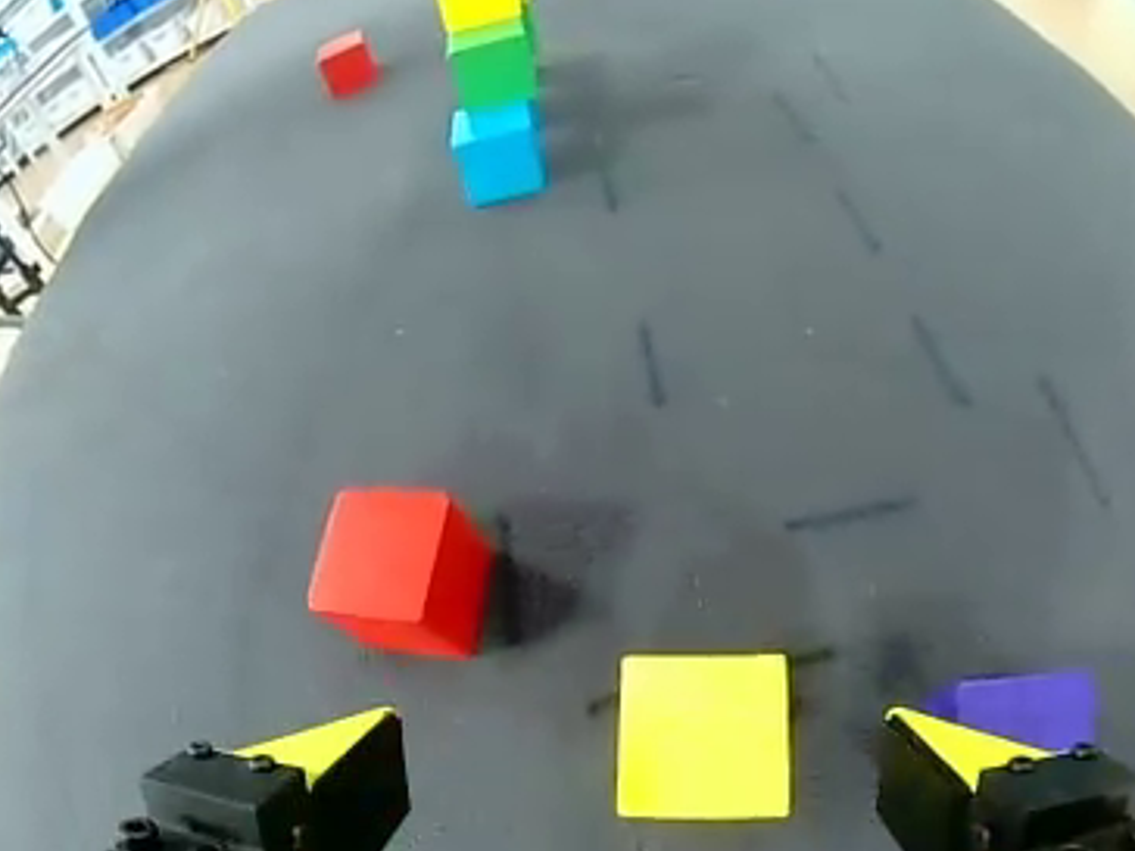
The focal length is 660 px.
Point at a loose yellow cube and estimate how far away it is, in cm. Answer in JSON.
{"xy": [703, 734], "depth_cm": 11.0}
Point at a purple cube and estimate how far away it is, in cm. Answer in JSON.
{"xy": [1021, 702], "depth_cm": 10.6}
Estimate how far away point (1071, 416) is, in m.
0.168
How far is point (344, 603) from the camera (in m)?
0.127
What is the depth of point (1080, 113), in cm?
24.8
